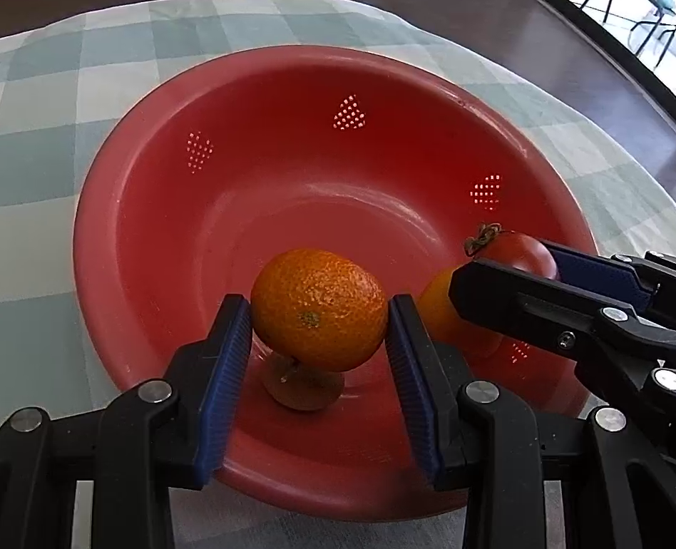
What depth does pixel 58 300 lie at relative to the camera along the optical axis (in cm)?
15.7

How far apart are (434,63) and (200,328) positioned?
278 millimetres

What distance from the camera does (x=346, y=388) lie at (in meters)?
0.166

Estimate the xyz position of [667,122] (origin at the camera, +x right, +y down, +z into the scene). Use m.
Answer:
(1.598, -0.636, 1.583)

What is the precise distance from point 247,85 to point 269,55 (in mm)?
19

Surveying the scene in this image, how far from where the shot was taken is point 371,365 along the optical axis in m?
0.175

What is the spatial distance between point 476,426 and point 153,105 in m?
0.151

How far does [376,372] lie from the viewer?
0.174 m

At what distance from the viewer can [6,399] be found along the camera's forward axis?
129 millimetres

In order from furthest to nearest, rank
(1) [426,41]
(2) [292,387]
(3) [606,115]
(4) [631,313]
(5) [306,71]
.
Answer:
(3) [606,115]
(1) [426,41]
(5) [306,71]
(2) [292,387]
(4) [631,313]

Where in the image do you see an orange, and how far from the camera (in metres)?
(319, 307), 0.109 metres

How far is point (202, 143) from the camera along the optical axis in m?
0.174

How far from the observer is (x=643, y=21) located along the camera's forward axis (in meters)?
1.806

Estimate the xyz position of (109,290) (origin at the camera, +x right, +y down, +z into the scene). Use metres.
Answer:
(-0.062, 0.006, 0.110)

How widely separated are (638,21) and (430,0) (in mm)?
1469

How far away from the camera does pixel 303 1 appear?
328mm

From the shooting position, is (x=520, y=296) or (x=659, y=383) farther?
(x=520, y=296)

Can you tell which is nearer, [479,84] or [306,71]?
[306,71]
